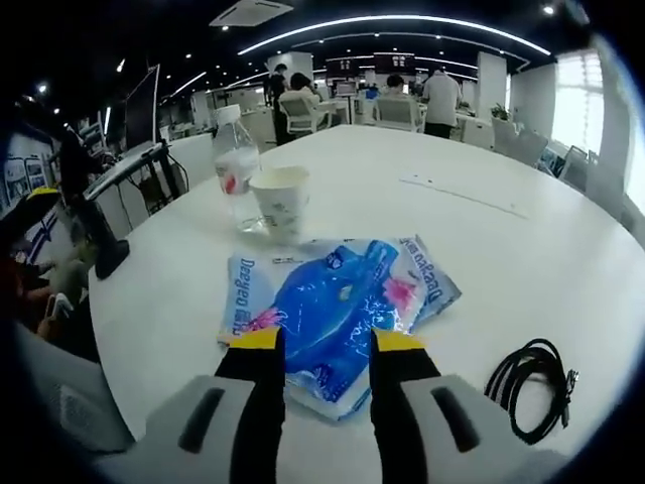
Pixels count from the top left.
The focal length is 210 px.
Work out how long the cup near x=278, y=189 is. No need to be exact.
0.09 m.
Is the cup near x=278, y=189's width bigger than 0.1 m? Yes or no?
No.
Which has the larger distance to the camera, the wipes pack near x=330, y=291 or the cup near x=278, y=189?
The cup.
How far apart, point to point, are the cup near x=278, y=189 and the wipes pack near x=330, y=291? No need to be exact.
0.12 m.
